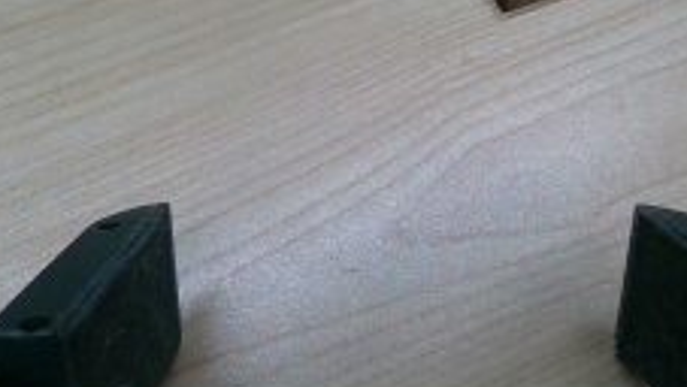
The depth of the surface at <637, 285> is 8.9 centimetres.
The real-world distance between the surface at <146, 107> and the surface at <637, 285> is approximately 9.3 centimetres.
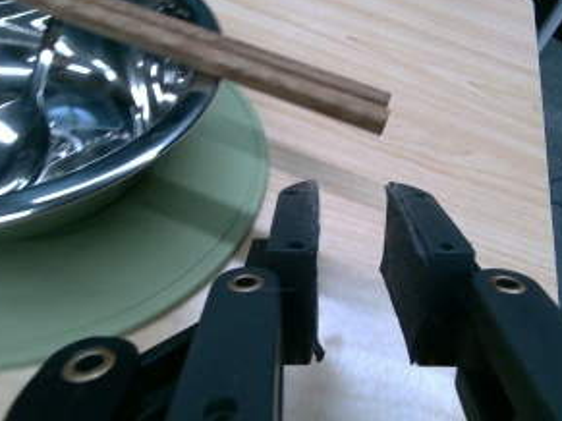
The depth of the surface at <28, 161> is 14.2 centimetres.
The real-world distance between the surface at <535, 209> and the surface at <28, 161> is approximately 20.3 centimetres.
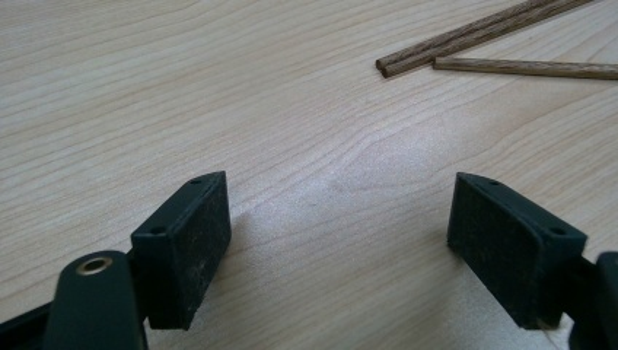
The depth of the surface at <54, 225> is 10.8 centimetres.
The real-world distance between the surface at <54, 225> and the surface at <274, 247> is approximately 7.6 centimetres.
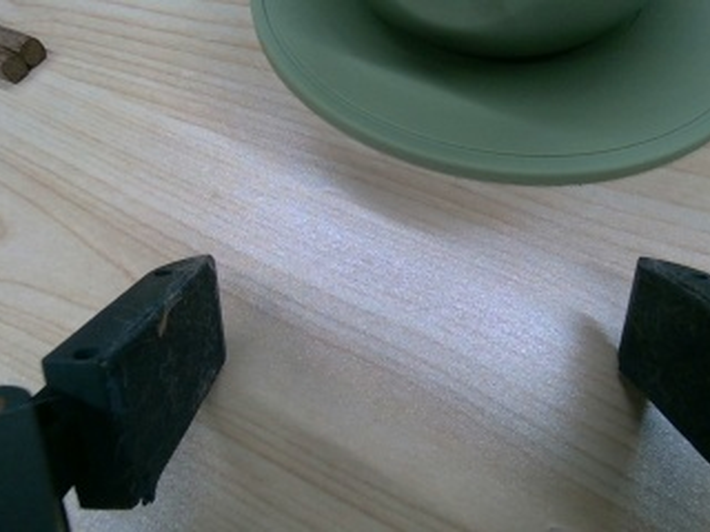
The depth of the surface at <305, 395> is 9.7 centimetres.
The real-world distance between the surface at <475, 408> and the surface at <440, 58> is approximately 9.4 centimetres.
